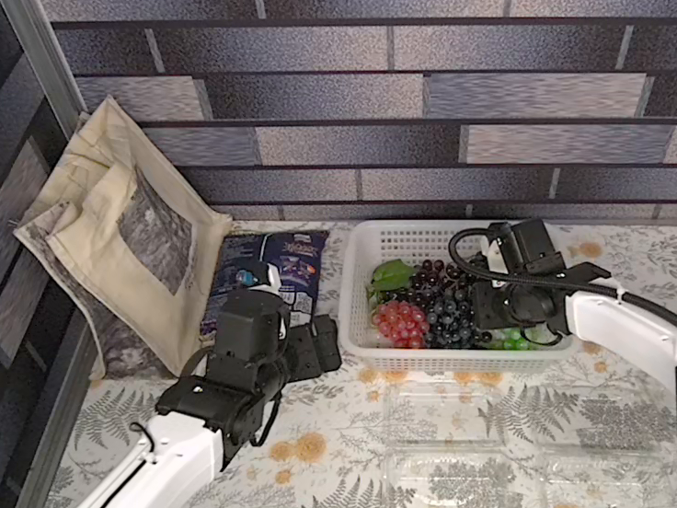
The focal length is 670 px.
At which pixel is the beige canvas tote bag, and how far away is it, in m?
(131, 247), 0.960 m
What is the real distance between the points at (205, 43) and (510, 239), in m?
0.556
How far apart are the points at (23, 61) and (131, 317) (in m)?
0.405
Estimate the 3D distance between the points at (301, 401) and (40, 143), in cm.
55.3
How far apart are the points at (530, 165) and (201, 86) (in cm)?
56.6
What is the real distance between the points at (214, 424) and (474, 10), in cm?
70.1
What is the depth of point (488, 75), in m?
1.050
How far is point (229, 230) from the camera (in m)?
1.227
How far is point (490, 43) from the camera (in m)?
1.013
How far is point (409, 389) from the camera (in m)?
1.017
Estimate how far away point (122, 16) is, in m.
0.962
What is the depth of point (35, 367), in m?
0.998
